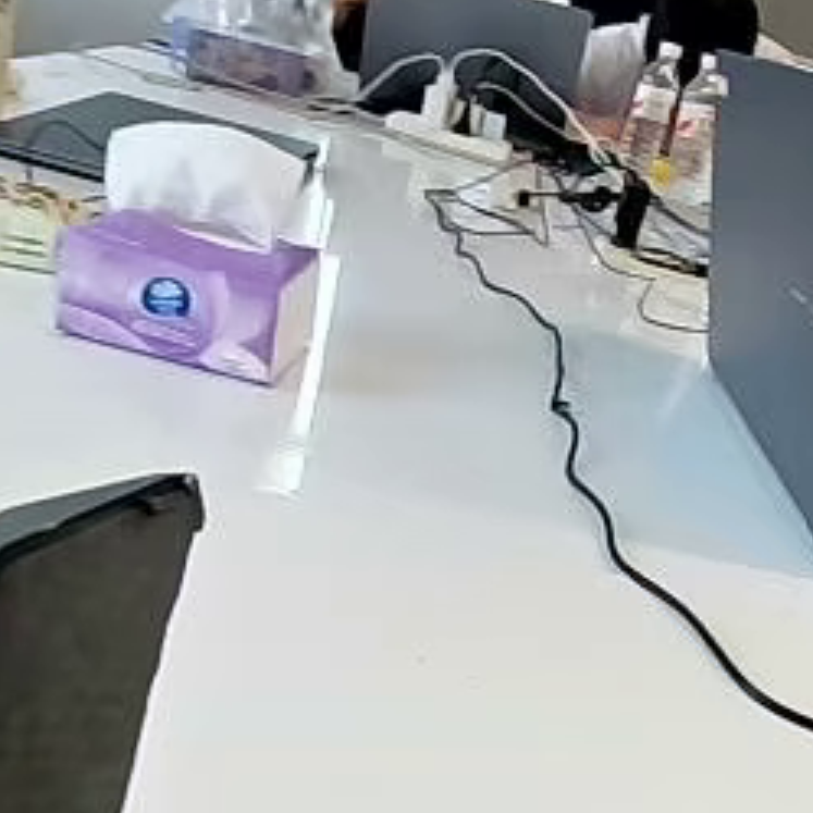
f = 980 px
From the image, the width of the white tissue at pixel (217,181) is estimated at 2.4 inches.
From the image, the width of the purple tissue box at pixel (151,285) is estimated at 2.7 inches.
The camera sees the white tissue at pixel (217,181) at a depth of 21.9 inches.
